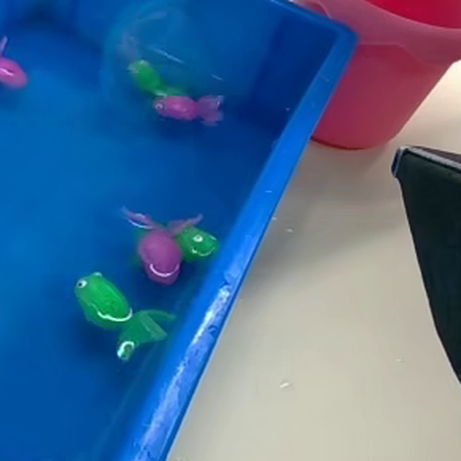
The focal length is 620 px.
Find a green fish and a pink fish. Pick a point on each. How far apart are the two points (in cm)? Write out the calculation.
Green fish: at (104, 304), depth: about 23.2 cm
Pink fish: at (182, 108), depth: about 33.6 cm
Gap in the image plane: about 9.4 cm
Depth gap = 33.6 - 23.2 = 10.4 cm
Total distance = sqrt(gap in the image plane^2 + depth gap^2) = sqrt(9.4^2 + 10.4^2) = 14.0 cm
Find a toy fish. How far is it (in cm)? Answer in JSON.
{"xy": [161, 253], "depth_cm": 25.3}
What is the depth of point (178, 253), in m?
0.255
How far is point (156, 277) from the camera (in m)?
0.251
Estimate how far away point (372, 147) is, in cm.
37.0
